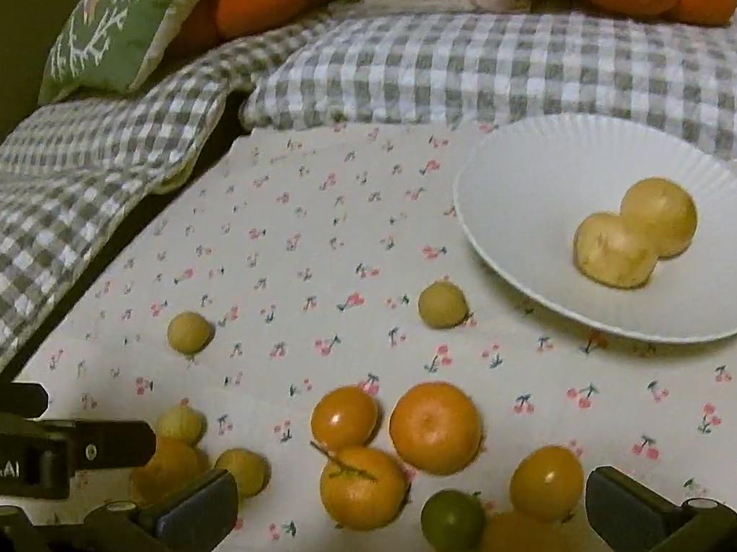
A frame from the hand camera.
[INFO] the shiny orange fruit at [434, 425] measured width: 4.3 centimeters
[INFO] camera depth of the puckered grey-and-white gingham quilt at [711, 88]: 37.4 centimeters
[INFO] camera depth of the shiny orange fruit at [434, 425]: 23.9 centimeters
